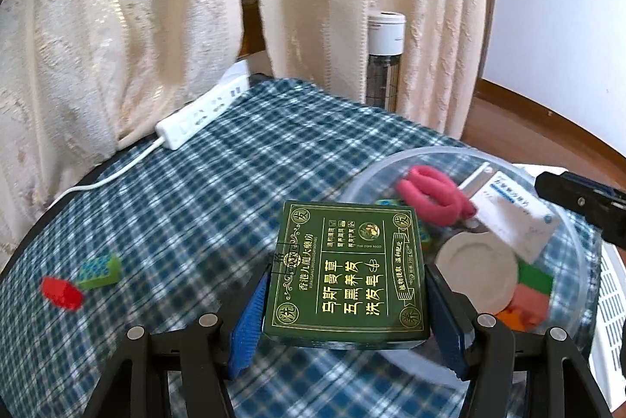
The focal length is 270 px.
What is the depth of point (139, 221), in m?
0.239
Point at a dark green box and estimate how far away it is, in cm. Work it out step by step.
Location: (349, 267)
Edge pixels: (271, 272), (424, 279)
Span in the image = sqrt((424 - 271)**2 + (279 - 272)**2) = 153 px
Real span ~ 6.3 cm
Depth = focal length * real span / span in the image = 270 * 6.3 / 153 = 11.1 cm
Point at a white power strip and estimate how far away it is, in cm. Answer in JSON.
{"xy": [176, 129], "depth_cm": 32.3}
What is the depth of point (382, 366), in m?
0.151
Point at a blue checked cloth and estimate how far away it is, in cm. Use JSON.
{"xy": [190, 221], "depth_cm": 24.1}
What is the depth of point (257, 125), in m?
0.363
